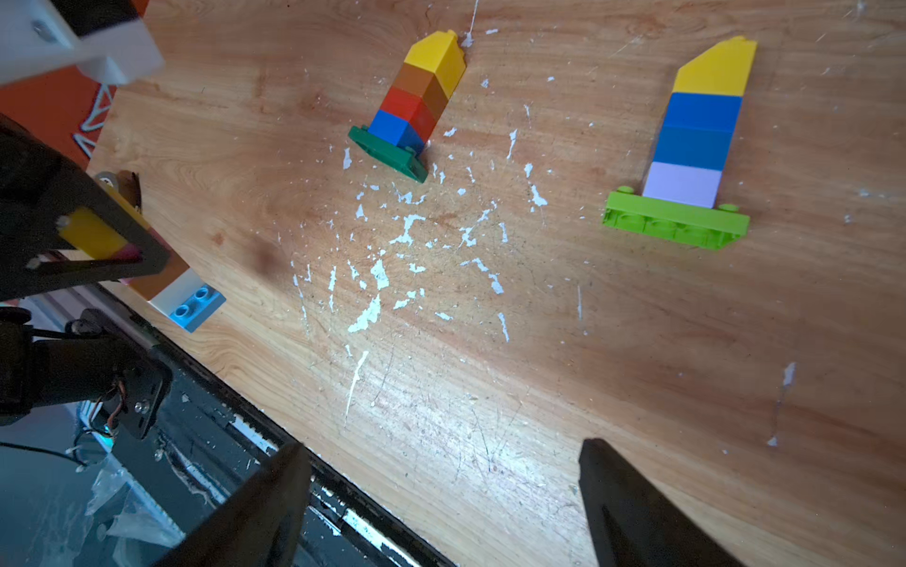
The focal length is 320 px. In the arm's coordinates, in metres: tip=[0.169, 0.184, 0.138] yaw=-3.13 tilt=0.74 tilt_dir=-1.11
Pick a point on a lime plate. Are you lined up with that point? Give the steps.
Lime plate: at (676, 221)
Going straight down, the gripper lands at: (514, 395)
Offset right in the picture ≈ 0.092 m
Offset up in the picture ≈ 0.091 m
Picture right, in the arm's axes = (cos(yaw), sin(yaw)) = (cos(-3.13), sin(-3.13)) = (-1.000, -0.012)
Picture up, in the arm's axes = (-sin(yaw), cos(yaw)) = (0.012, -1.000)
Move = offset right × picture right + offset up × picture up = 0.092 × (-1.000, -0.012) + 0.091 × (0.012, -1.000) = (-0.091, -0.092) m
Target = tip + move = (0.169, 0.184) + (-0.091, -0.092) = (0.078, 0.092) m
Length of the move = √((-0.091)² + (-0.092)²) = 0.129 m
Lined up (within 0.02 m)? 0.129 ≥ 0.02, so no
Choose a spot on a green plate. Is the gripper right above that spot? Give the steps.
Green plate: at (388, 155)
Going straight down, the gripper lands at: (514, 395)
Offset right in the picture ≈ -0.083 m
Offset up in the picture ≈ 0.160 m
Picture right, in the arm's axes = (cos(yaw), sin(yaw)) = (cos(-3.13), sin(-3.13)) = (-1.000, -0.012)
Picture up, in the arm's axes = (-sin(yaw), cos(yaw)) = (0.012, -1.000)
Move = offset right × picture right + offset up × picture up = -0.083 × (-1.000, -0.012) + 0.160 × (0.012, -1.000) = (0.085, -0.159) m
Target = tip + move = (0.169, 0.184) + (0.085, -0.159) = (0.254, 0.025) m
Length of the move = √(0.085² + (-0.159)²) = 0.180 m
Lined up (within 0.02 m)? 0.180 ≥ 0.02, so no
